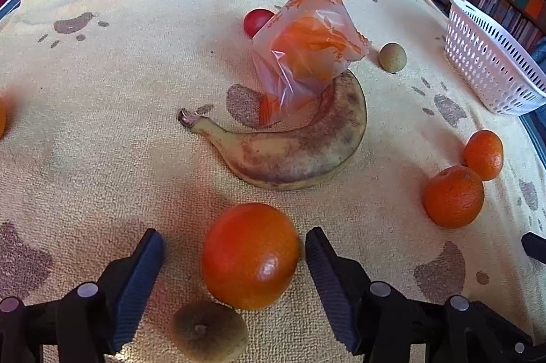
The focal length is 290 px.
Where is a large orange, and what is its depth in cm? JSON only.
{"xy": [250, 254], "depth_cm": 9.3}
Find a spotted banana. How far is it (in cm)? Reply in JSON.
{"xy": [283, 155], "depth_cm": 13.6}
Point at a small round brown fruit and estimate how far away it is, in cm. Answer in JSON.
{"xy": [391, 56], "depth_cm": 21.7}
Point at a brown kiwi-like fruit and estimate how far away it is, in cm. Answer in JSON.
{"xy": [208, 331], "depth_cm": 8.6}
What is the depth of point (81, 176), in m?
0.138
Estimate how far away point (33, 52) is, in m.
0.197
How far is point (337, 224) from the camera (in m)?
0.138
